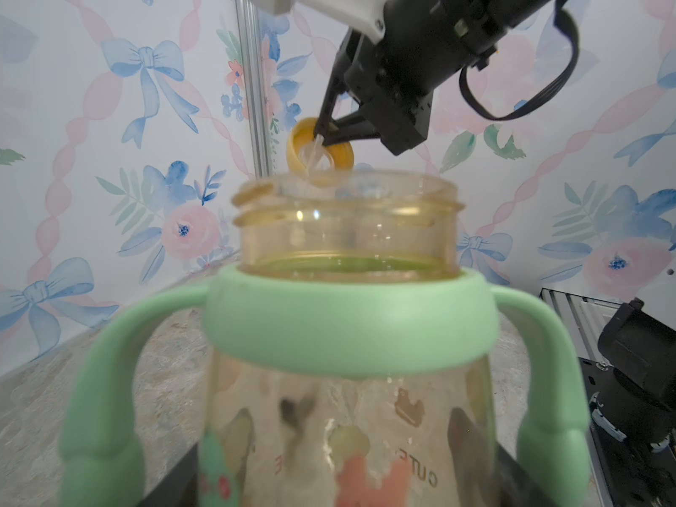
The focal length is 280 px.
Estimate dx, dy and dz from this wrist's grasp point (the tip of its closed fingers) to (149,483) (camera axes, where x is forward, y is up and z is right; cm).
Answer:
(19.1, -16.2, -19.0)

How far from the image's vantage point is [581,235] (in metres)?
0.516

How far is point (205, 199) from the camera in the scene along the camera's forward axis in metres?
0.681

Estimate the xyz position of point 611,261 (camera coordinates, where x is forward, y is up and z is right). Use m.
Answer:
(0.507, -0.014, 0.510)

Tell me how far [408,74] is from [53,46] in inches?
21.10

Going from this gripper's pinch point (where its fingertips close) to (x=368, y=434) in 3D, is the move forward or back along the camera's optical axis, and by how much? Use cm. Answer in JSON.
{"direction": "back", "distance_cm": 4.7}

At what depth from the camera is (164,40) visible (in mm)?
549

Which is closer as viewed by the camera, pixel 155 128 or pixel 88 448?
pixel 88 448

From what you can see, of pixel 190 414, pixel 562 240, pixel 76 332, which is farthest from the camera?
pixel 562 240

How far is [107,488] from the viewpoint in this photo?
62 mm

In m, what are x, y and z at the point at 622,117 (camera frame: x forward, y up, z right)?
(0.436, 0.203, 0.453)

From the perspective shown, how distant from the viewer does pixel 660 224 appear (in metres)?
0.458

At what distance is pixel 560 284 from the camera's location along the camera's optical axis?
56.3cm

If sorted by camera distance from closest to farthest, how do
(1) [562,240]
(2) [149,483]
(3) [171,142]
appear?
(2) [149,483]
(1) [562,240]
(3) [171,142]

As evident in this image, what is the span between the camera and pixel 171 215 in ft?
2.016

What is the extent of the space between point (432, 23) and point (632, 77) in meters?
0.490

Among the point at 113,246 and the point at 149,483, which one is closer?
the point at 149,483

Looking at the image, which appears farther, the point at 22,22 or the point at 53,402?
the point at 22,22

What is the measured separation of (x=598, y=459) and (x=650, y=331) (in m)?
0.140

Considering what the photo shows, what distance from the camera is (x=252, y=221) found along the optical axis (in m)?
0.066

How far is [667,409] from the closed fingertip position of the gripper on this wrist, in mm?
387

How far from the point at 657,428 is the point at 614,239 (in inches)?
13.00

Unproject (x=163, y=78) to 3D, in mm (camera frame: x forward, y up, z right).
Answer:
(558, 312, -331)

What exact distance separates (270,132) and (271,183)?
78.2 centimetres

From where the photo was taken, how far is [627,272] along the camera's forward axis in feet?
1.644

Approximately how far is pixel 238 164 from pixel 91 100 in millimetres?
314

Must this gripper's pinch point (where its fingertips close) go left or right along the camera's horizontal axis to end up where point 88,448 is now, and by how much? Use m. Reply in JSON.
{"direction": "left", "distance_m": 0.055}
